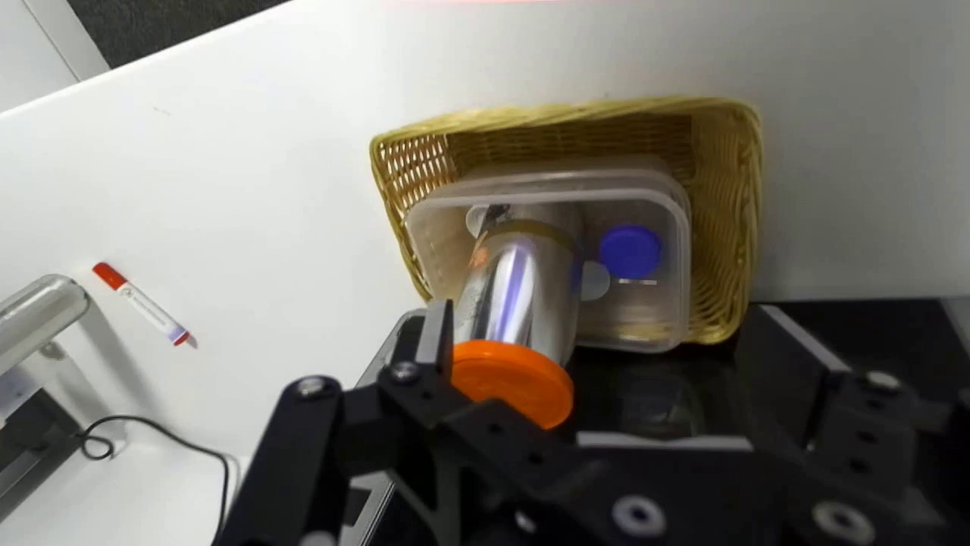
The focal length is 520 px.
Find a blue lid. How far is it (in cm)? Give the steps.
Location: (631, 245)
Endpoints: (599, 252), (660, 252)
Size in the image = 660 - 599 = 61 px
True size: about 3.9 cm
Distance from the camera = focal length * true size / size in the image = 520 * 3.9 / 61 = 33.2 cm
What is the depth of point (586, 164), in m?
0.339
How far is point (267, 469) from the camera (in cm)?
9.0
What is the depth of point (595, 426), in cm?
33.0
